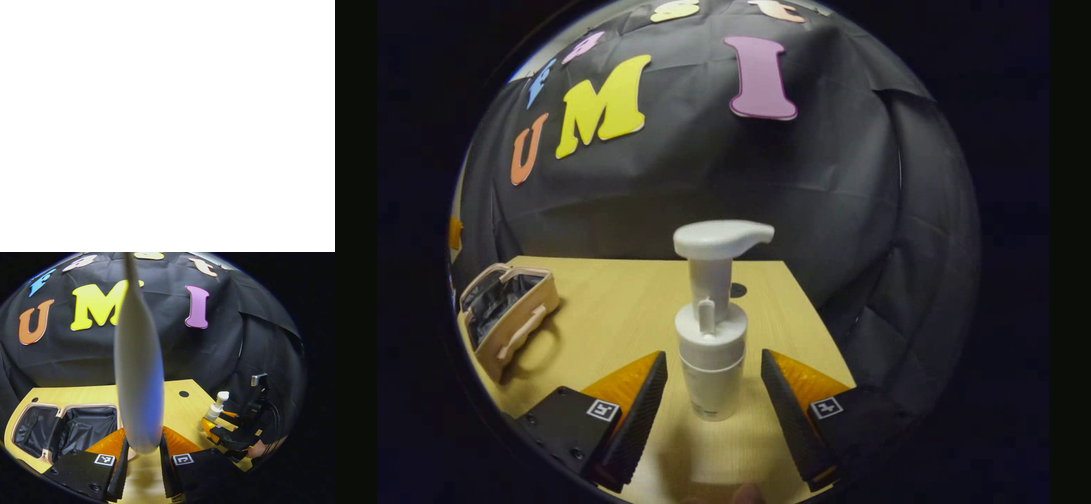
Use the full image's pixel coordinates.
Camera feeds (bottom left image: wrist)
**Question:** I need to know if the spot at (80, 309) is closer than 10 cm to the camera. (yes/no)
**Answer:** no

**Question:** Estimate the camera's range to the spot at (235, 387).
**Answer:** roughly 73.5 cm

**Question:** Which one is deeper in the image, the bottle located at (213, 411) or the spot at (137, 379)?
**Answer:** the bottle located at (213, 411)

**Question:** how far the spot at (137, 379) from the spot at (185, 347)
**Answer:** roughly 55.1 cm

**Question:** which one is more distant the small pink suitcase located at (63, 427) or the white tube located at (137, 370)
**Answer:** the small pink suitcase

